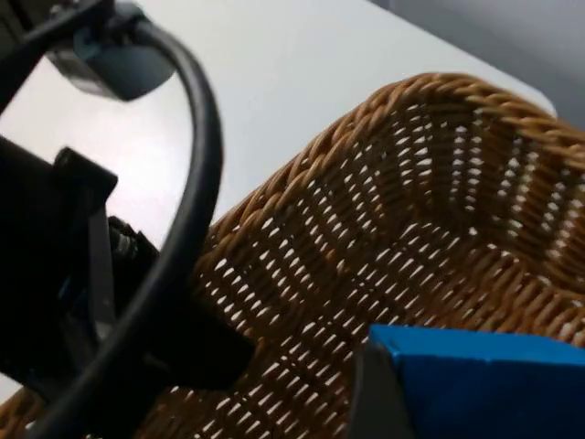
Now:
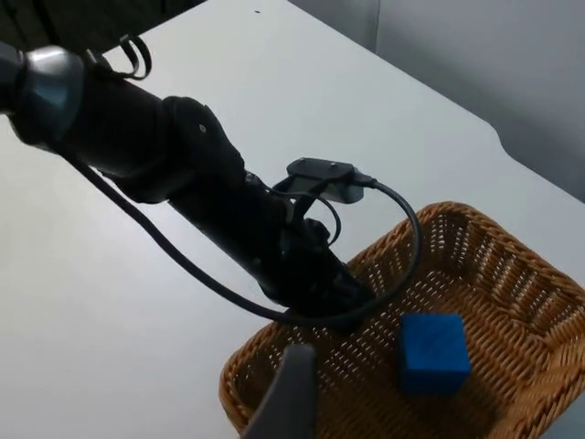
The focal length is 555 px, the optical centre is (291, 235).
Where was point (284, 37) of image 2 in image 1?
out of view
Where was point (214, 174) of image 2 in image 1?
moved
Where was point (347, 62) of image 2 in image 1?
[355, 22]
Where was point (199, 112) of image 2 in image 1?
moved
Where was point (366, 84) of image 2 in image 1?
[379, 48]
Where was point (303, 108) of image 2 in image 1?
[302, 82]
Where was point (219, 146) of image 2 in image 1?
moved
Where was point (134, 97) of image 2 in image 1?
moved
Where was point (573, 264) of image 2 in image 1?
out of view
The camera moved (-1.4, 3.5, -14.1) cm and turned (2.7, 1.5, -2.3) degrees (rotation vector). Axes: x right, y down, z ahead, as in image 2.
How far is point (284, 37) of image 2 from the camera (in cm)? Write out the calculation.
In image 1: out of view, so can't triangulate
Estimated depth ≈ 82.8 cm
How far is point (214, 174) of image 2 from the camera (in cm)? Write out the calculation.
In image 1: it moved, so can't triangulate
Estimated depth ≈ 35.0 cm
